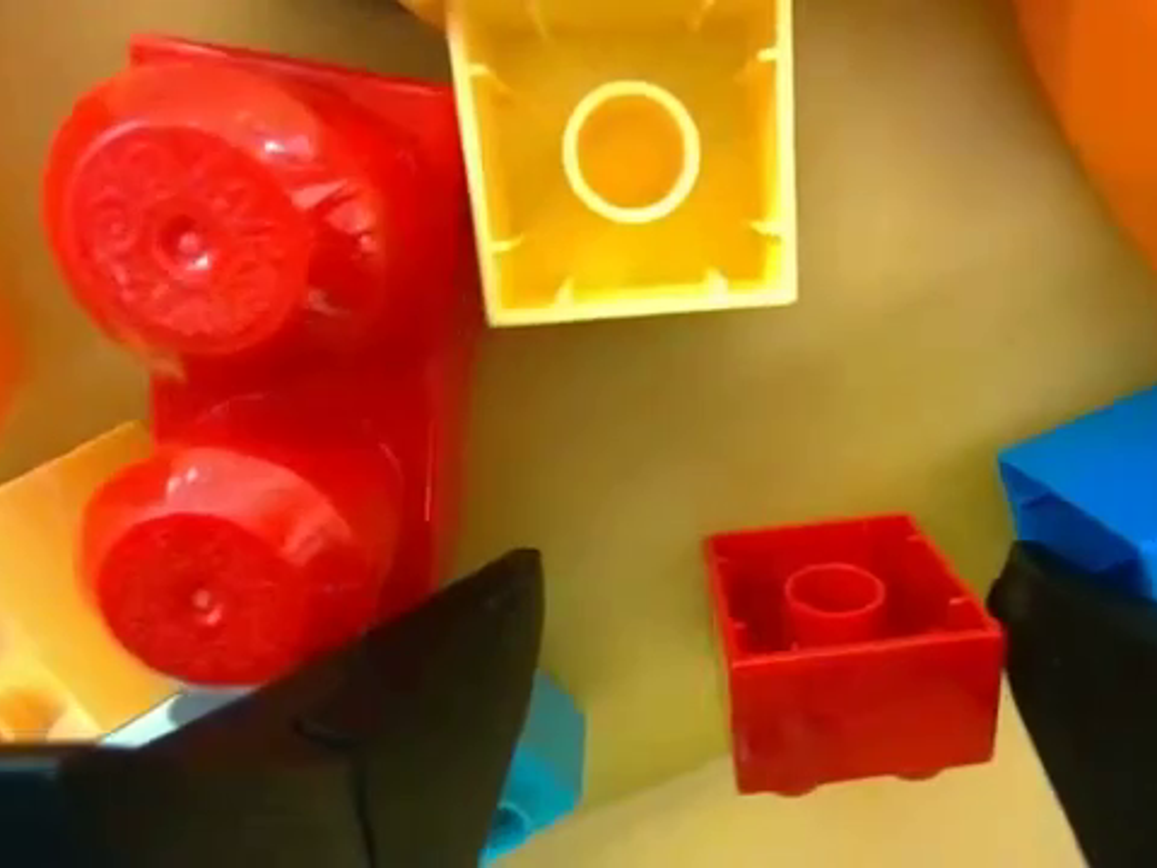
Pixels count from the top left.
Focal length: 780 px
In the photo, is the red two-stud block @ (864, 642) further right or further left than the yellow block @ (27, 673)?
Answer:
right
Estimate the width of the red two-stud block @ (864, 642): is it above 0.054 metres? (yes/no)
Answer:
no
